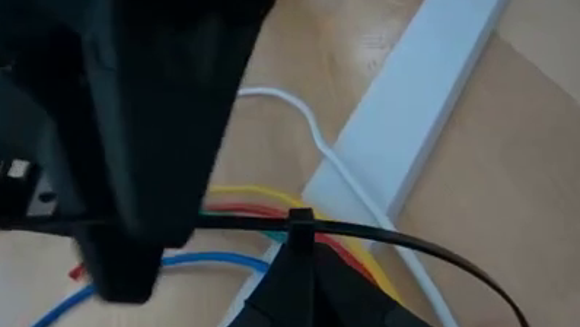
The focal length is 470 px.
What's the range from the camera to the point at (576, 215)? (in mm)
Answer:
176
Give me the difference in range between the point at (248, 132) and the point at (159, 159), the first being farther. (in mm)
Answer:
225
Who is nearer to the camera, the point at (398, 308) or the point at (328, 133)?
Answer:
point at (398, 308)
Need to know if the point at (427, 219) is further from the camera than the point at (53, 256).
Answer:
nope
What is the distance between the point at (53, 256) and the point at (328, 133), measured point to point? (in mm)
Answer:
217
